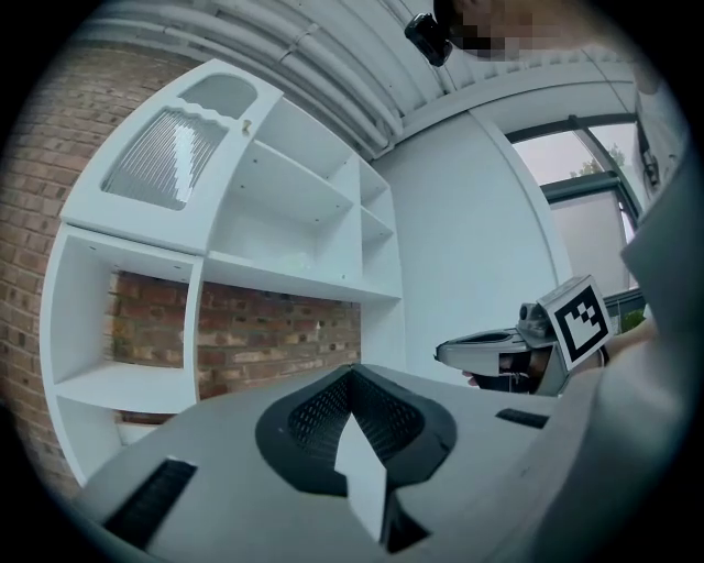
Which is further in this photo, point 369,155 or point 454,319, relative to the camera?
point 369,155

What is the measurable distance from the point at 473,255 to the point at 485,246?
0.082 m

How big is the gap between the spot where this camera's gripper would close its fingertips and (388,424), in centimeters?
4.8

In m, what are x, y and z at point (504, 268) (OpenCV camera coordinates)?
(0.765, -0.064, 0.669)

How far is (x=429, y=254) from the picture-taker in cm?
94.7

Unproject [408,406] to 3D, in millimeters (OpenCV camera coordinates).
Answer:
(23, 52, 58)

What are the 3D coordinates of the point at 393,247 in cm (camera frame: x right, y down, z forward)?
(19.6, -16.5, 79.2)

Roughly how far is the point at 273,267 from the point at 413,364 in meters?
0.922

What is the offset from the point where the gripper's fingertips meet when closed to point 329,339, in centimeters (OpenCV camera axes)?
(-12.6, 23.5, 68.6)

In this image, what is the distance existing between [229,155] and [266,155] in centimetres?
13.1

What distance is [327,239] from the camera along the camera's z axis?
0.662 m

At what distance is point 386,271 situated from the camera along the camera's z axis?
2.586 feet

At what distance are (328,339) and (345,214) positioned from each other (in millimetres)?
579

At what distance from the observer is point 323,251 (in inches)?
26.14

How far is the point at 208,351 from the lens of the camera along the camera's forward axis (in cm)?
41.0

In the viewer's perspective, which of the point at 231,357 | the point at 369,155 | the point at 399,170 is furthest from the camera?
the point at 369,155

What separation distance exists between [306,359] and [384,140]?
5.269ft

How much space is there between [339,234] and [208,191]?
1.470 ft

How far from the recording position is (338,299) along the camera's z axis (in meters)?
0.748

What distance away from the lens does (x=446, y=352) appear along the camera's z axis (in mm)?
168

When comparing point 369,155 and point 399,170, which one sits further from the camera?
point 369,155

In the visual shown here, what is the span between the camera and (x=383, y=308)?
0.783 meters

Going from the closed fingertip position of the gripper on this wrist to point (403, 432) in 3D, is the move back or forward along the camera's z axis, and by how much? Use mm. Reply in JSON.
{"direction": "back", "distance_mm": 53}

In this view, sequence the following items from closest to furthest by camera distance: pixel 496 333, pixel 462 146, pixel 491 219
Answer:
pixel 496 333 < pixel 491 219 < pixel 462 146

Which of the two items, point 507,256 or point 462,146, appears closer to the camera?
point 507,256

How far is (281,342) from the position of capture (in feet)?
2.004

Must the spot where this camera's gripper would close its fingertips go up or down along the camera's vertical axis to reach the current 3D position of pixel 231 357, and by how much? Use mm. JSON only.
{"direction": "down", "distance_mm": 207}
